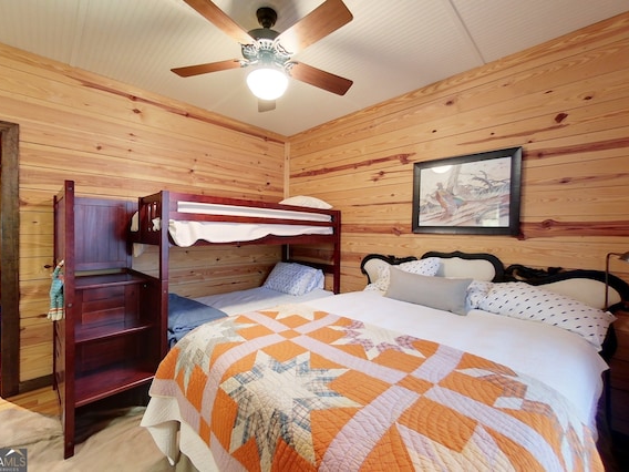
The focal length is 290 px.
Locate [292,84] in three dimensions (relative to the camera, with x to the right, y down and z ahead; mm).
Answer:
(-185, -1278, 2416)

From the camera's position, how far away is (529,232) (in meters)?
1.94

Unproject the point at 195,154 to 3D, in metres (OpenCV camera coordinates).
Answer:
(-1.20, -0.82, 2.86)

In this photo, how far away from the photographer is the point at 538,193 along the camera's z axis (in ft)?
6.24

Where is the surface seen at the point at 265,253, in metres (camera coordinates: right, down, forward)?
(-0.60, 0.21, 3.47)

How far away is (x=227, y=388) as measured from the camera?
1.04 meters

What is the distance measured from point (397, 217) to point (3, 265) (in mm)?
3024

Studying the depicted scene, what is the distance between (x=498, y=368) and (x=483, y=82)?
2023 millimetres

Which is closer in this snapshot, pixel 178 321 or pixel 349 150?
pixel 178 321

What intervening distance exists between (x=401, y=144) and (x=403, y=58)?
0.71 meters

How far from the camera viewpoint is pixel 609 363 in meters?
1.72

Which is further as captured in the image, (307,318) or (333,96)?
(333,96)

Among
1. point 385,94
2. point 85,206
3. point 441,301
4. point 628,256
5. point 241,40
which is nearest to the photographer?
point 628,256

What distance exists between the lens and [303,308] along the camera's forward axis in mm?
1811

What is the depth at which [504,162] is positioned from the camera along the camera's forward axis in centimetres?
201

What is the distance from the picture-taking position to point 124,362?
2.00 meters

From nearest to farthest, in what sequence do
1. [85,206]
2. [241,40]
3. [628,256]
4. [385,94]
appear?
[628,256], [241,40], [85,206], [385,94]

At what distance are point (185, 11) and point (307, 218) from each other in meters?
1.67

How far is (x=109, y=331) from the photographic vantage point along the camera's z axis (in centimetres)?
179

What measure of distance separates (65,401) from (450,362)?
6.34ft

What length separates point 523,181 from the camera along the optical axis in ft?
6.43

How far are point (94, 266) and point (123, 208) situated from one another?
51cm
